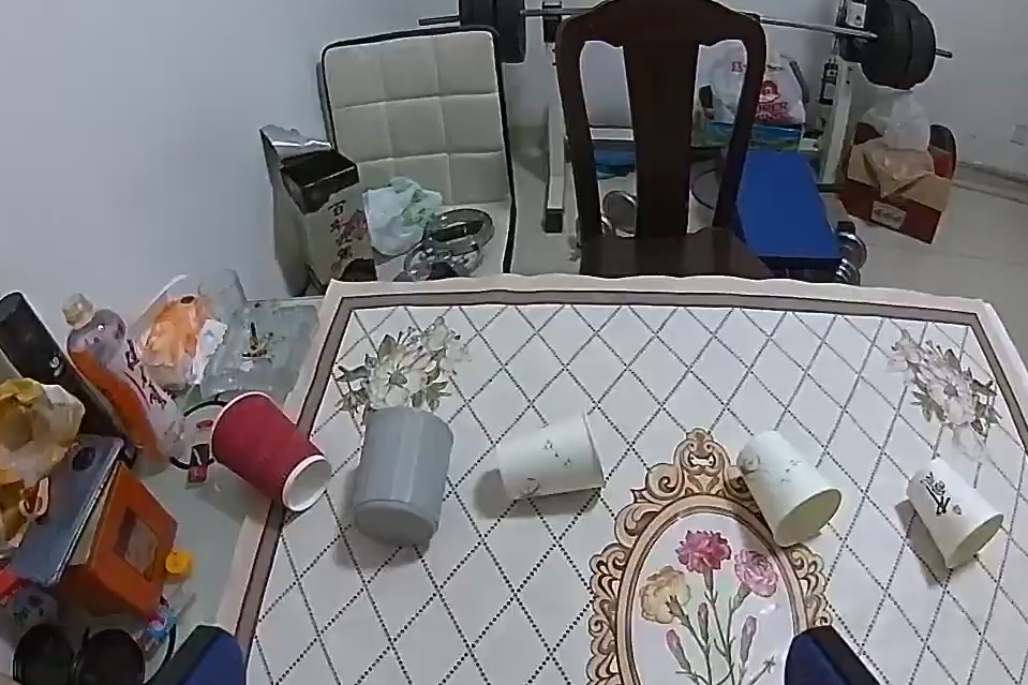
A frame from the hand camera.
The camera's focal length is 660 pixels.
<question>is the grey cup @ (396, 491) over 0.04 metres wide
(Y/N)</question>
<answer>Y.</answer>
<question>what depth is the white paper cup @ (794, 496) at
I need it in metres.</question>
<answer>Maybe 0.511 metres.</answer>
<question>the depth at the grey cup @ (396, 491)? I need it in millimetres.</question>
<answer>The camera is 542 millimetres from the grey cup @ (396, 491).</answer>
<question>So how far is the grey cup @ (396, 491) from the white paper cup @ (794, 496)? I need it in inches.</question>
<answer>approx 13.1 inches</answer>
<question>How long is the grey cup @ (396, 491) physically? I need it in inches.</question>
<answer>Roughly 4.8 inches.</answer>
